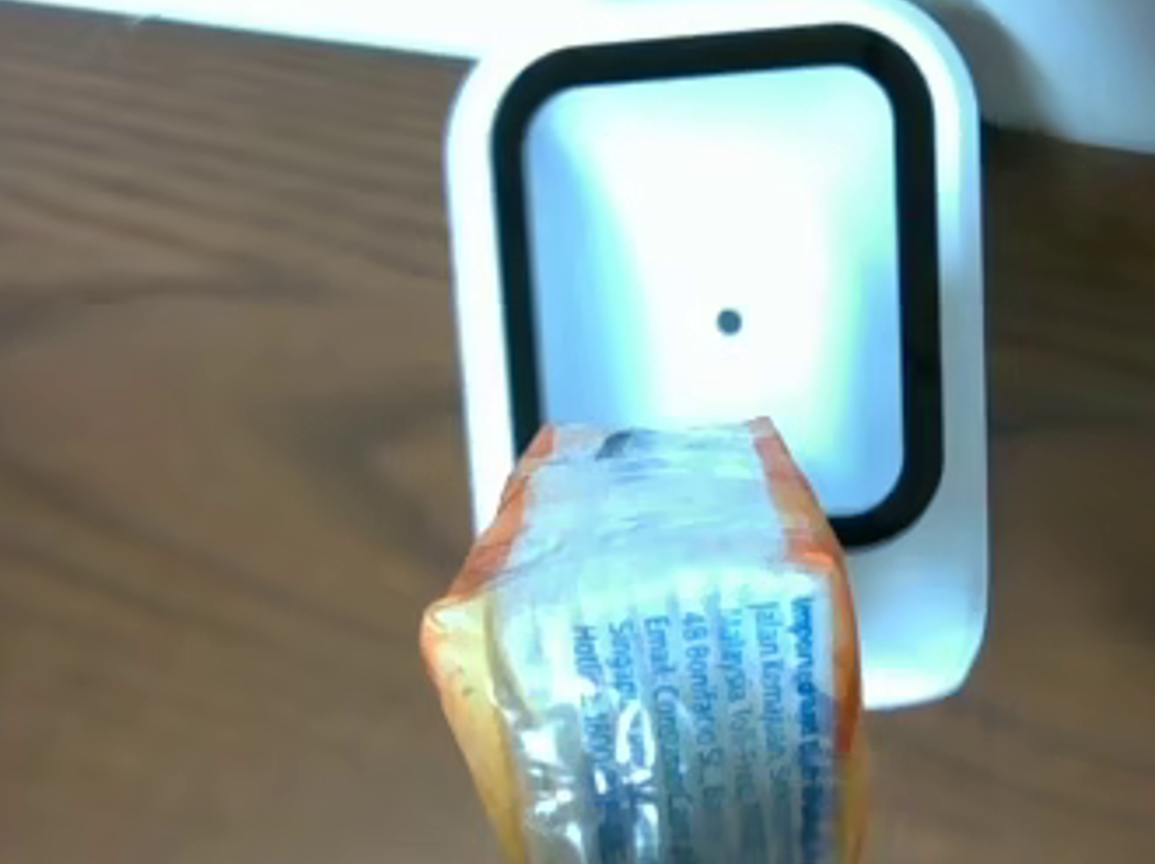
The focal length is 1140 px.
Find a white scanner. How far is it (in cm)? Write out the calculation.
Pixel: (712, 215)
Edges: (458, 353), (983, 345)
Span in the image = sqrt((983 - 458)^2 + (353 - 345)^2) = 525 px
Actual span ≈ 8.8 cm
Depth = focal length * actual span / span in the image = 1140 * 8.8 / 525 = 19.1 cm
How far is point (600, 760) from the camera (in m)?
0.068
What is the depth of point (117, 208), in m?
0.288
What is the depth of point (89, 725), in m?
0.269
